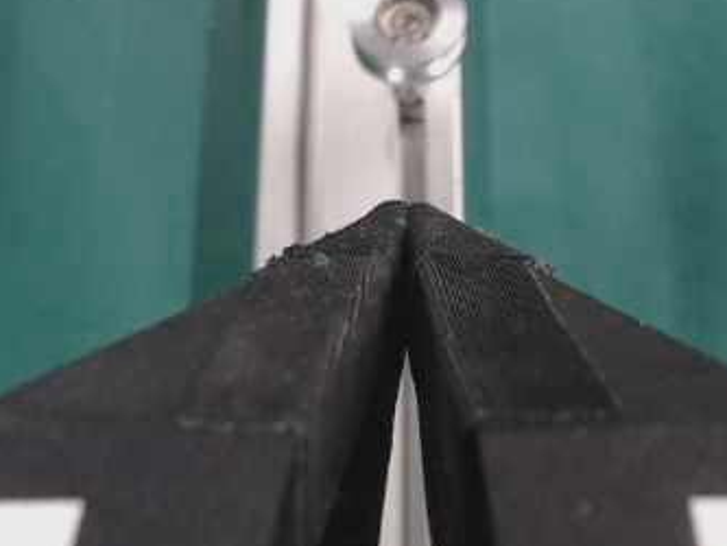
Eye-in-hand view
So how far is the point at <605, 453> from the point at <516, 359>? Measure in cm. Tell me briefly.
Straight line: 1.7 cm.

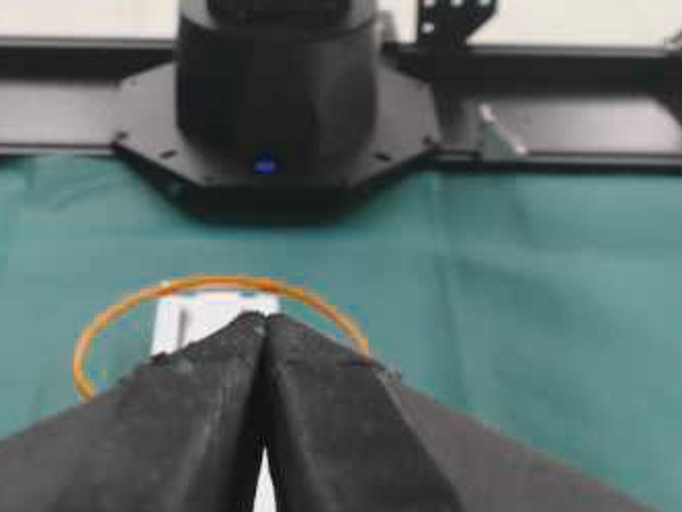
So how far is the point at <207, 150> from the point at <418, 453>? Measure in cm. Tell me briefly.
Straight line: 63.9 cm.

